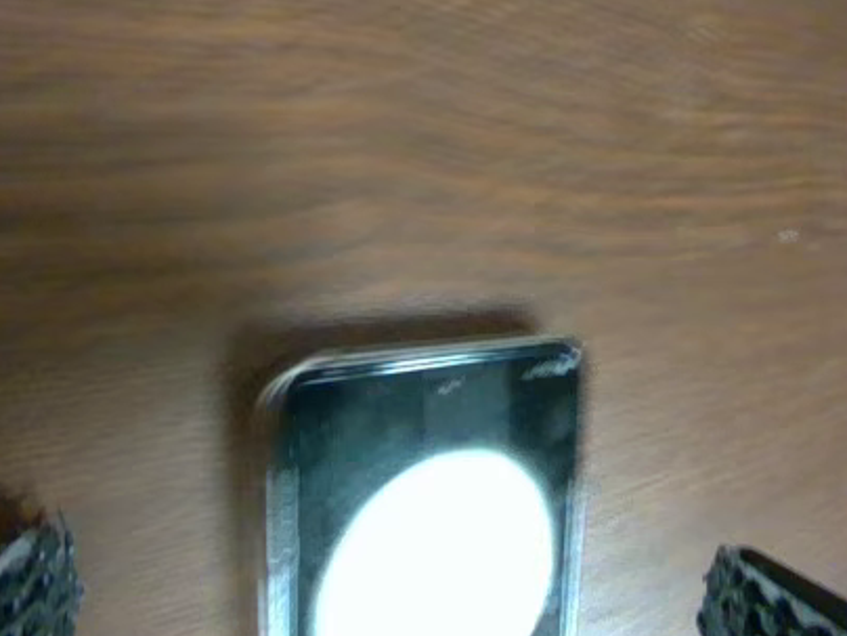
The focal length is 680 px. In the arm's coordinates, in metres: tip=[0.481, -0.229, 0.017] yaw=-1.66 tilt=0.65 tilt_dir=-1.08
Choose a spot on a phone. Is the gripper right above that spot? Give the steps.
Phone: at (416, 496)
Spot straight below the gripper: (320, 522)
Offset right in the image ≈ 0.019 m
Offset up in the image ≈ 0.001 m
Image right, in the arm's axes = (cos(yaw), sin(yaw)) = (cos(-1.66), sin(-1.66)) = (-0.089, -0.996)
Image up, in the arm's axes = (-sin(yaw), cos(yaw)) = (0.996, -0.089)
Move = offset right × image right + offset up × image up = 0.019 × (-0.089, -0.996) + 0.001 × (0.996, -0.089) = (-0.001, -0.019) m
New position = tip + move = (0.481, -0.229) + (-0.001, -0.019) = (0.480, -0.248) m
Distance to move = √((-0.001)² + (-0.019)²) = 0.019 m
Lined up (within 0.02 m)? 0.019 < 0.02, so yes
